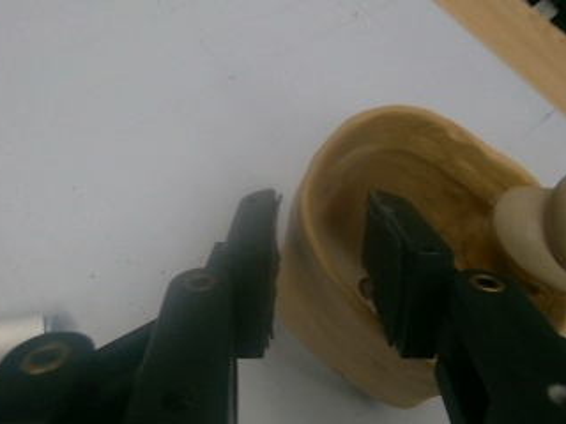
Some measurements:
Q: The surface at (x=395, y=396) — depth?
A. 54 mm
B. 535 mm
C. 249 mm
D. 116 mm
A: D
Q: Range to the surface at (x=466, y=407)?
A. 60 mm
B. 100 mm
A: A
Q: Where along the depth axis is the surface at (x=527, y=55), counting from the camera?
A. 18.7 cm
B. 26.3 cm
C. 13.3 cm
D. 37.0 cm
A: B
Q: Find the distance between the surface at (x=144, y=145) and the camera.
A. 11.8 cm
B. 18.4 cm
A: B
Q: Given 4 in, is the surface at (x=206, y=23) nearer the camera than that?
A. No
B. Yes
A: A
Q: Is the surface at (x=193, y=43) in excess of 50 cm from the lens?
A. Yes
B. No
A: B
